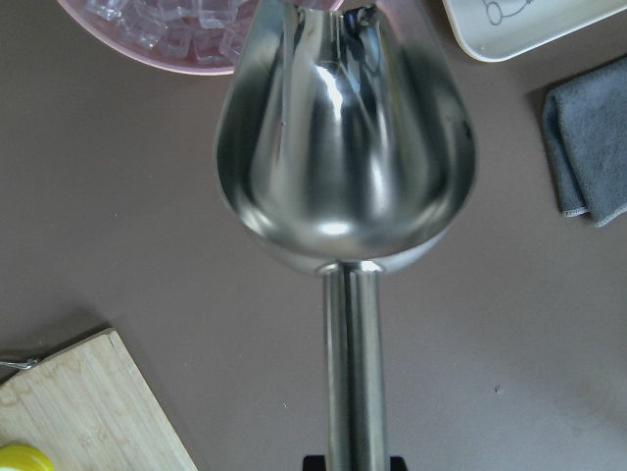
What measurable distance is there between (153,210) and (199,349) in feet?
0.398

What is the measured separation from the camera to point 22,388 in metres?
0.352

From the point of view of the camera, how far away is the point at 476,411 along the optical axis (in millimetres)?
416

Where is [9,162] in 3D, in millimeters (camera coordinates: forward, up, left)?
(345, 55, 233)

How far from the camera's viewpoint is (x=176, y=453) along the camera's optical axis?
37.4 cm

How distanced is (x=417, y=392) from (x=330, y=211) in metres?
0.340

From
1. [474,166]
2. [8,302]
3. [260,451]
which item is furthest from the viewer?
[260,451]

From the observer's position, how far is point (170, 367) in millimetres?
379

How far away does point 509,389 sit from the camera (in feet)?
1.367

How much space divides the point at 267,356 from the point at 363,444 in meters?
0.300

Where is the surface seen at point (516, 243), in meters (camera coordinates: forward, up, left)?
(0.399, -0.009, -0.178)

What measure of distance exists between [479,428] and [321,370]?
0.526ft

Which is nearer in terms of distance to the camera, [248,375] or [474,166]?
[474,166]

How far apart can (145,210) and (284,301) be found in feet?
0.442

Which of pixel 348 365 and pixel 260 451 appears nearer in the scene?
pixel 348 365

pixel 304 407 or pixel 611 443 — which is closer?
pixel 304 407

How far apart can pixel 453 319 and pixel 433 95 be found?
317 mm

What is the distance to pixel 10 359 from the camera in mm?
363

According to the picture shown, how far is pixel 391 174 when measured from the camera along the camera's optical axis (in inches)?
4.52

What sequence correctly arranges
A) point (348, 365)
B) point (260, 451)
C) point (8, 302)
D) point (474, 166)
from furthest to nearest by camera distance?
point (260, 451) > point (8, 302) > point (474, 166) > point (348, 365)

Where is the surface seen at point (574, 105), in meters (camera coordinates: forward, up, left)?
(0.374, 0.106, -0.215)

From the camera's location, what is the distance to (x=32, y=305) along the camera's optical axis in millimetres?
360

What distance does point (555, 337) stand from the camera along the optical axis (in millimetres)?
415
